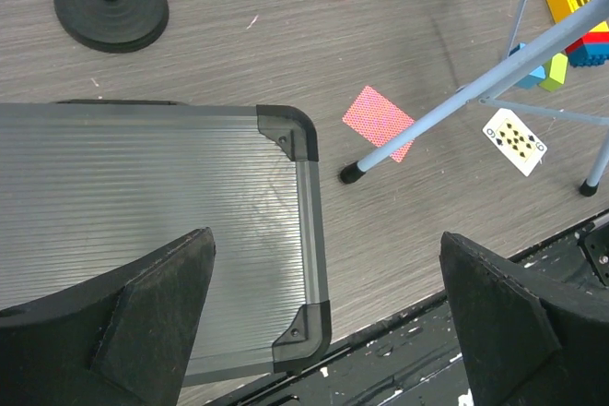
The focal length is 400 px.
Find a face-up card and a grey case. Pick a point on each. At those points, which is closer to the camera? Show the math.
Face-up card: pixel (521, 147), depth ≈ 54.5 cm
Grey case: pixel (81, 182), depth ≈ 27.4 cm
Compare the depths: 27.4 < 54.5
Closer to the camera: grey case
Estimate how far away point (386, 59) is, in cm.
51.8
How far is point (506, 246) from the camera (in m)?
0.496
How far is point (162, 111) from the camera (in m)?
0.299
